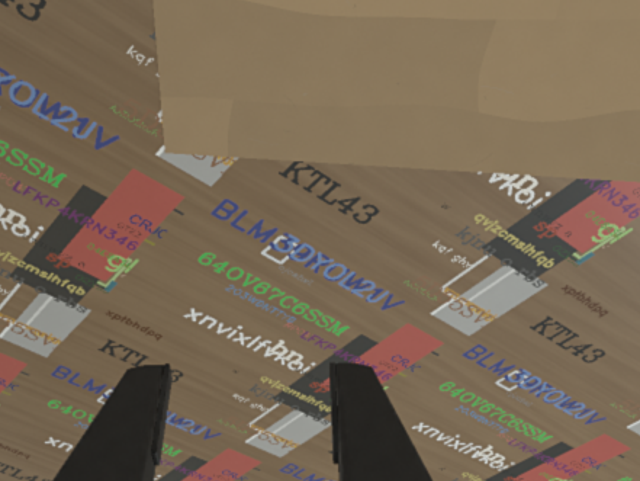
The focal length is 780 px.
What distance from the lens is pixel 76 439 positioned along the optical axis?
55.6cm

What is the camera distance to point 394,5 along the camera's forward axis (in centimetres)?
31.4

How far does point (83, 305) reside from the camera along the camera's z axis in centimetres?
45.1

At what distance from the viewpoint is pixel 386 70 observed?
33.6 cm

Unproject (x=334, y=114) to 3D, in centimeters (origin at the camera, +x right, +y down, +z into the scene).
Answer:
(0.7, -5.8, 35.3)

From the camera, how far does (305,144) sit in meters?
0.365

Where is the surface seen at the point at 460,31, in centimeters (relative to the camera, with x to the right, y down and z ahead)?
(5.9, -8.8, 32.2)

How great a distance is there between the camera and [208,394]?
20.24 inches

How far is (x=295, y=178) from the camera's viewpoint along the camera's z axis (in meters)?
0.381

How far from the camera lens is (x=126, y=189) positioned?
1.269 ft

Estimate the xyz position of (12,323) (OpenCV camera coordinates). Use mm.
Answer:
(-184, 49, 464)

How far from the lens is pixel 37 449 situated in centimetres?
56.7
